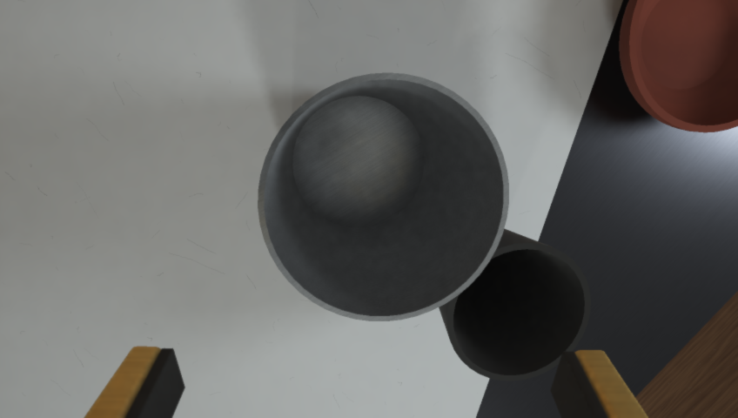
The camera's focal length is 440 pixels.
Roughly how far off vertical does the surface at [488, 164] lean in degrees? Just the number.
1
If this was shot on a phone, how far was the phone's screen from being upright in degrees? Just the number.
76
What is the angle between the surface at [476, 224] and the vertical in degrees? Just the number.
1
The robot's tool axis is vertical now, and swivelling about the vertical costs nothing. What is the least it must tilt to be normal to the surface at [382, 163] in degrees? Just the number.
0
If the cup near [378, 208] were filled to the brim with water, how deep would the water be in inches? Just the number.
5
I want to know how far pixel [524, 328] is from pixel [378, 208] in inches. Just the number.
4
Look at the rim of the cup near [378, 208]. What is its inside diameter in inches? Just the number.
3
